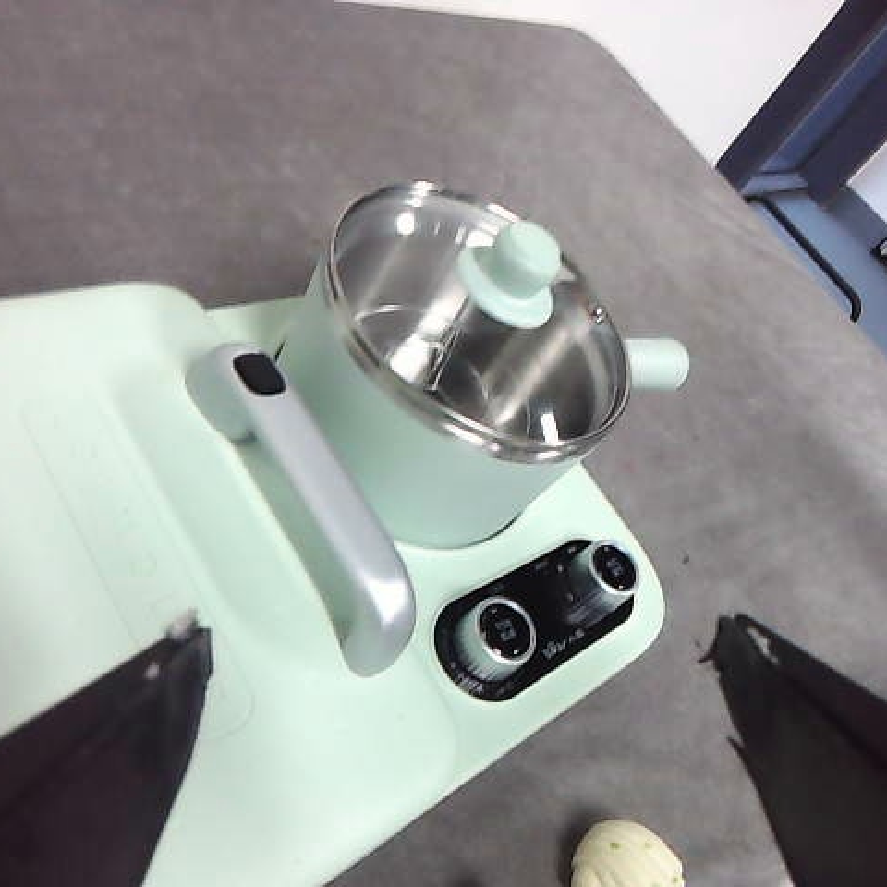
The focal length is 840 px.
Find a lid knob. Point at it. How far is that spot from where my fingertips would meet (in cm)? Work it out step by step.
Where the fingertips would meet: at (473, 646), depth: about 12.3 cm
Lid knob: at (509, 276), depth: about 35.8 cm
Forward = object depth - fingertip depth = 35.8 - 12.3 = 23.5 cm
Right of the fingertips: about 1.7 cm
Down from the fingertips: about -10.2 cm
Total distance = sqrt(forward^2 + right^2 + down^2) = sqrt(23.5^2 + 1.7^2 + (-10.2)^2) = 25.7 cm
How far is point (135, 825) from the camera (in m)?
0.10
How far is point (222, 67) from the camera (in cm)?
64.9
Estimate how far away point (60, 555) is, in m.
0.29
